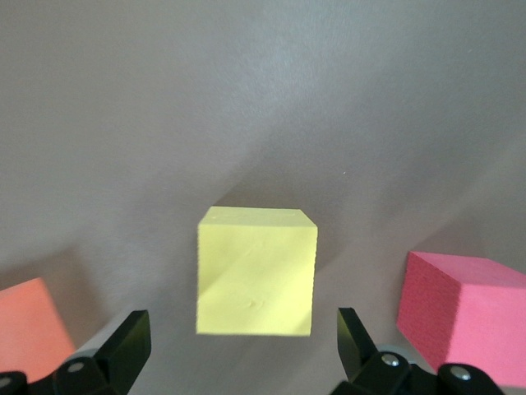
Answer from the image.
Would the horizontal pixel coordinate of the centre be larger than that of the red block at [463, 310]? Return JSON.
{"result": "no"}
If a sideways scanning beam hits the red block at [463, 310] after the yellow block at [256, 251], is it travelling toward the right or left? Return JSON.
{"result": "right"}
